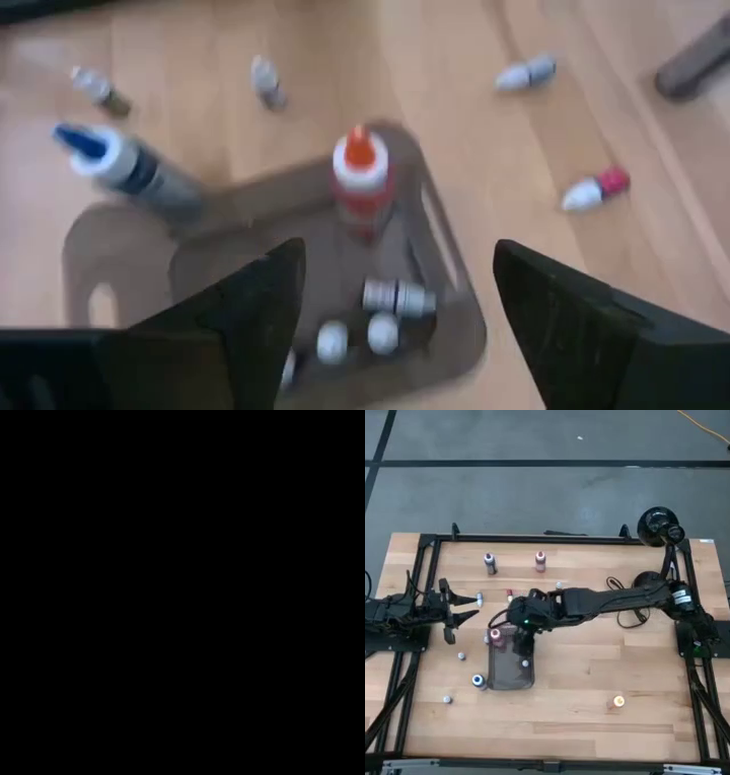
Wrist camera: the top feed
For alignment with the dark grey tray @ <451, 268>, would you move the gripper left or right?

right

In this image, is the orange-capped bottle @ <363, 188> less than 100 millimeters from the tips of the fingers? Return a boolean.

True

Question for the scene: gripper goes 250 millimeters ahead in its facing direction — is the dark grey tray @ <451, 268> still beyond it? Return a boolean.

False

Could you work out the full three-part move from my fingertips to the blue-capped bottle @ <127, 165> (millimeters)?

left by 141; up by 5; forward by 99

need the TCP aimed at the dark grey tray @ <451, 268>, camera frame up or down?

down

